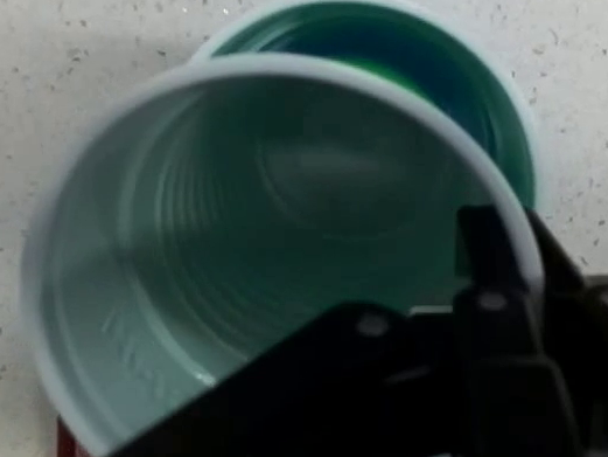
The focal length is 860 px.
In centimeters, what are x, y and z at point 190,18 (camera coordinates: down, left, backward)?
(-7.7, 4.1, -31.0)

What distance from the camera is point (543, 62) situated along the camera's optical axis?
1.003ft

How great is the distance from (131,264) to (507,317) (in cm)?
8.8

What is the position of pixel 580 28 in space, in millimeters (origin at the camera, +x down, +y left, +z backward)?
(-72, -100, -302)

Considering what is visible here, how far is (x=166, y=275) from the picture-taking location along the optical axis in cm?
19.0

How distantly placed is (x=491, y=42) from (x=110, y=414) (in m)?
0.201

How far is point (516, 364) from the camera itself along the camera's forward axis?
104 millimetres

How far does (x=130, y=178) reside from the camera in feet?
0.580

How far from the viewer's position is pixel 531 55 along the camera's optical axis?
0.305 metres

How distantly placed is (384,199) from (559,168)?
4.81 inches

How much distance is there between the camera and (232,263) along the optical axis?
206 mm

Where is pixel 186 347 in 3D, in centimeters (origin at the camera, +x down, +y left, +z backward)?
(2.6, 2.6, -19.1)

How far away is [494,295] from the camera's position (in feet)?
0.419

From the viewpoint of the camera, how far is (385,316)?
0.124 metres

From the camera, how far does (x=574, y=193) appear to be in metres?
0.316
